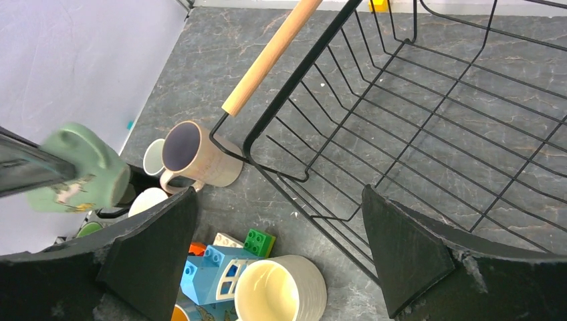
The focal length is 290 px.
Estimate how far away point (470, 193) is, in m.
0.349
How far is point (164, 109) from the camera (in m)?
0.692
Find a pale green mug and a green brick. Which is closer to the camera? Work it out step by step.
Pale green mug: pixel (93, 192), depth ~ 26.9 cm
Green brick: pixel (259, 243), depth ~ 42.5 cm
Compare the depths: 26.9 < 42.5
Closer: pale green mug
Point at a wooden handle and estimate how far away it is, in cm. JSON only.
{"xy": [300, 15], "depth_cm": 30.2}
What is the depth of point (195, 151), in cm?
47.2
